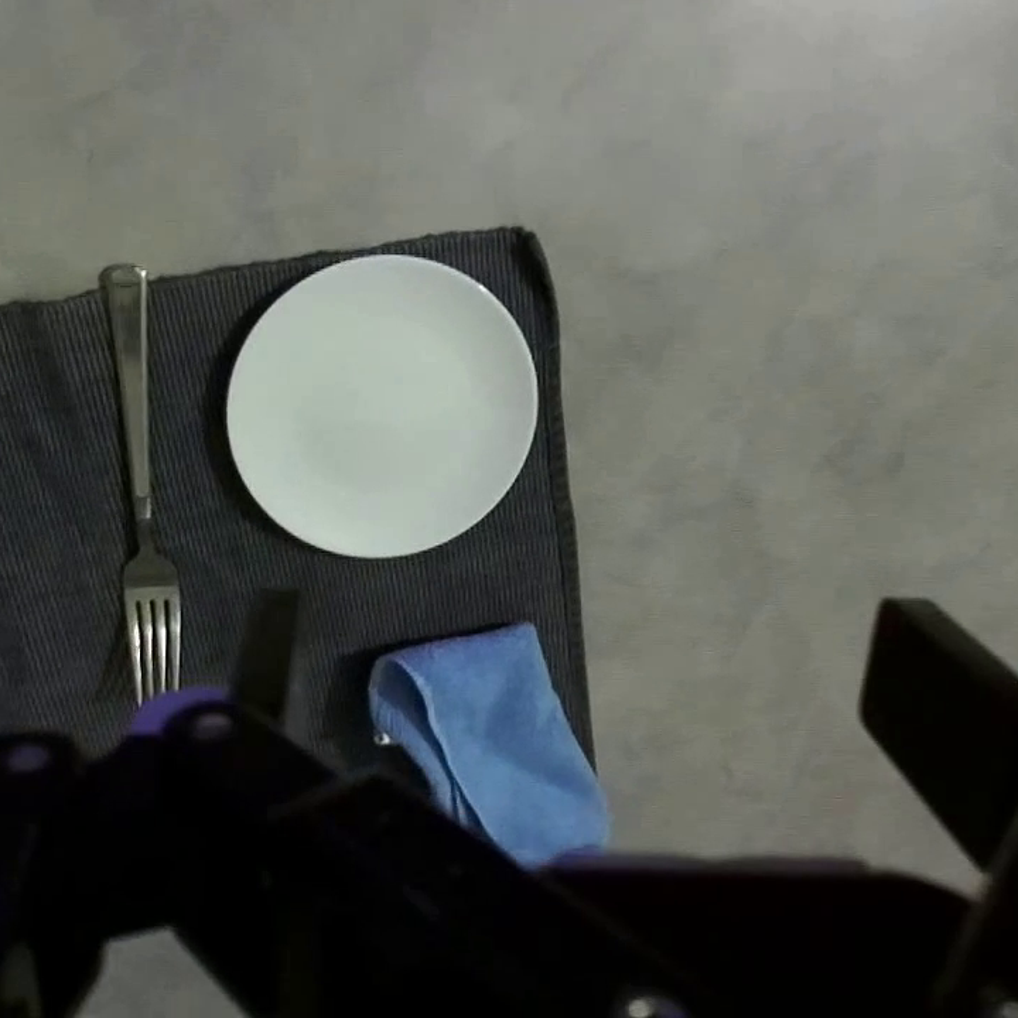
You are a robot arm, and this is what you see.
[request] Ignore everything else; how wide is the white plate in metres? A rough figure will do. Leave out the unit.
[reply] 0.14
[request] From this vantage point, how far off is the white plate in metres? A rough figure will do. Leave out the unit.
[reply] 0.46
